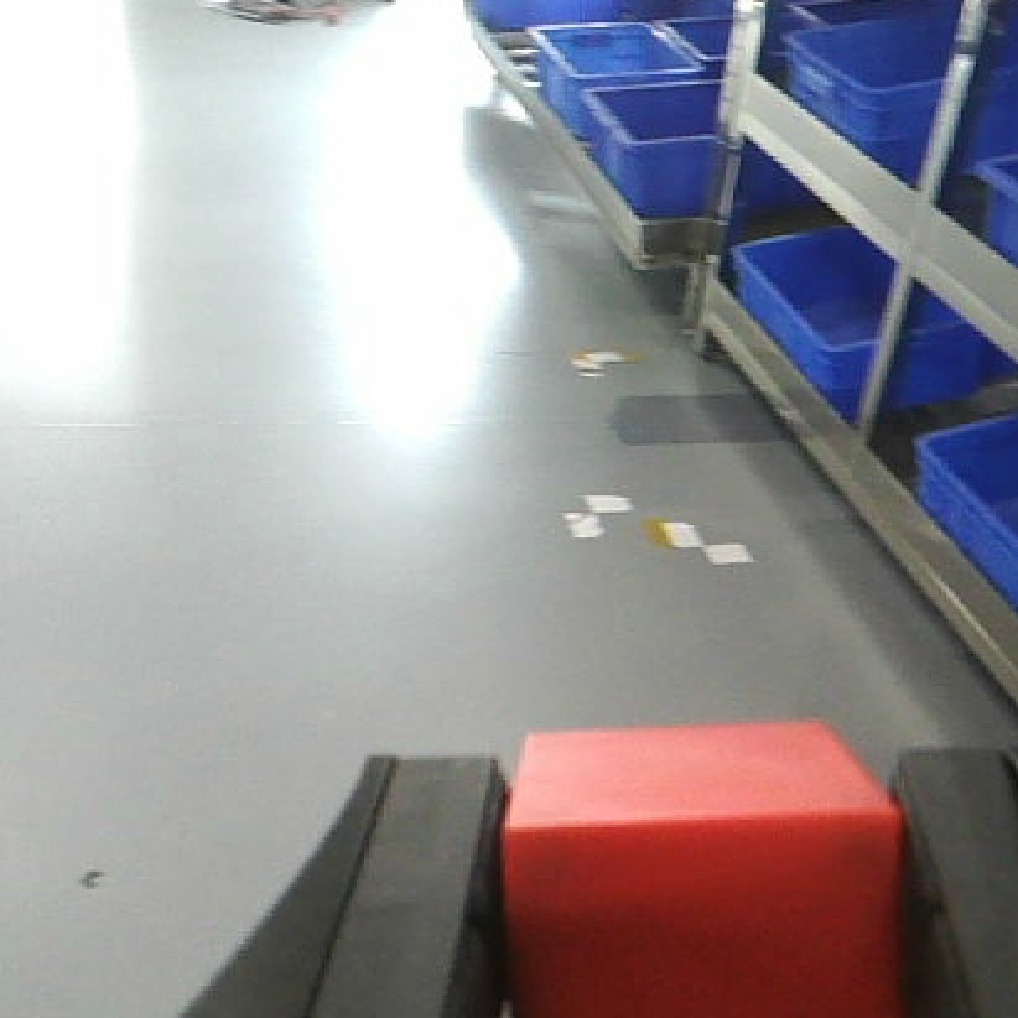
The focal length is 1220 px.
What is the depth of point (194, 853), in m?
1.302
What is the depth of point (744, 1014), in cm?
10.2
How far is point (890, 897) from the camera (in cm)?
10.2
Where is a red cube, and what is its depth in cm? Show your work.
Location: (702, 870)
Edge pixels: (509, 931), (898, 928)
Apparent span = sqrt((898 - 509)**2 + (931 - 928)**2) = 389 px
Actual span ~ 3.2 cm
Distance from the camera = focal length * actual span / apparent span = 1220 * 3.2 / 389 = 10.0 cm
